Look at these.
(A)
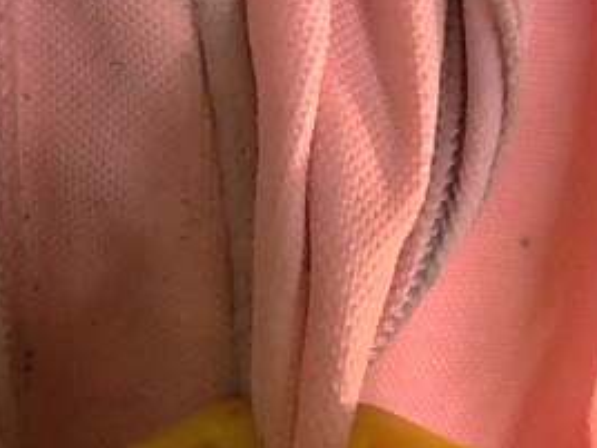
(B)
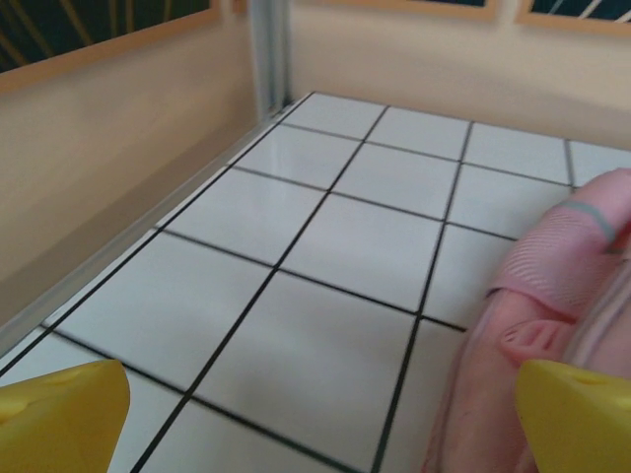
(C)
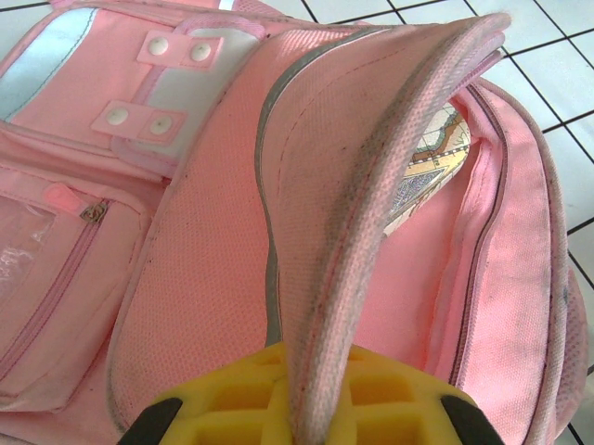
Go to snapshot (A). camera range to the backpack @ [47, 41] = 10 centimetres
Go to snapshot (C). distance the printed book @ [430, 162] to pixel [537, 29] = 41 centimetres
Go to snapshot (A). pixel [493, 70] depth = 10 centimetres
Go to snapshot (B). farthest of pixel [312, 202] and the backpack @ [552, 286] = pixel [312, 202]
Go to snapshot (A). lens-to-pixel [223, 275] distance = 10 centimetres
